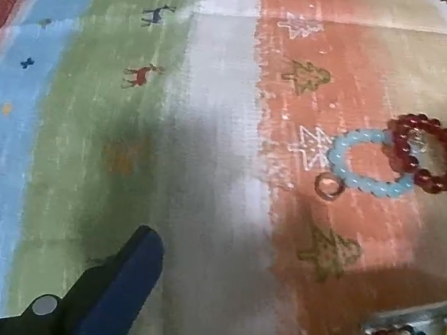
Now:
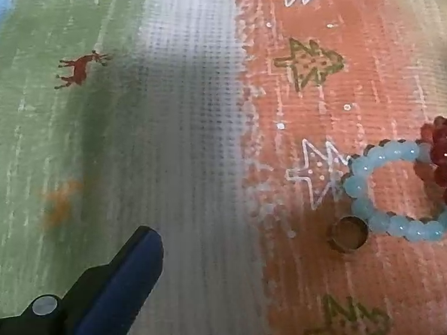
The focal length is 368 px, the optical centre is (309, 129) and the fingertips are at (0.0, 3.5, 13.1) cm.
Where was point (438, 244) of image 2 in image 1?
[400, 201]
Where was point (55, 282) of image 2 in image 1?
[115, 215]
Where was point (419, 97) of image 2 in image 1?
[386, 100]
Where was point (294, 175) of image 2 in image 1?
[294, 148]
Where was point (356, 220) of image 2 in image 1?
[337, 178]
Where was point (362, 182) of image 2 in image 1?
[342, 154]
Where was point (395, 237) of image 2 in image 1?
[365, 192]
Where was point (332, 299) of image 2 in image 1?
[318, 229]
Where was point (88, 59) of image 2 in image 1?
[147, 69]
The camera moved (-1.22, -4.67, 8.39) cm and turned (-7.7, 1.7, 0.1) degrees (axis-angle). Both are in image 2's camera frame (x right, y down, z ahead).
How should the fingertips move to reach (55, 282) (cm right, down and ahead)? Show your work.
Match in image 1: (115, 215)
Lens distortion: too large to triangulate
Depth by eye ≈ 13.6 cm
Right of the camera ≈ -12.4 cm
Down from the camera ≈ 7.4 cm
Offset = (right, down, depth) − fingertips = (-12.4, 7.4, 13.6) − (0.0, 3.5, 13.1) = (-12.4, 3.9, 0.5) cm
Would closing now pinch that exact spot? no
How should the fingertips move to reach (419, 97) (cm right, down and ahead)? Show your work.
Match in image 1: (386, 100)
Lens distortion: small
Without the rotation = (386, 100) rotated by (7.7, -1.7, -0.1) degrees = (376, 50)
Shift in y = 50 − 97 = -47 px
Pixels from centre = 50 − 129 = -79 px
Depth = (focal length × move down − pixels from centre × move ahead) ÷ shift = (368 × (-4.67) − (-79) × 8.39) ÷ (-47) = (-1718.56 − (-662.81)) ÷ (-47) = -1055.75 ÷ (-47) = 22.5 cm
Right of the camera ≈ 6.9 cm
Down from the camera ≈ -2.1 cm
Offset = (right, down, depth) − fingertips = (6.9, -2.1, 22.5) − (0.0, 3.5, 13.1) = (6.9, -5.6, 9.4) cm
Would closing now pinch that exact spot? no
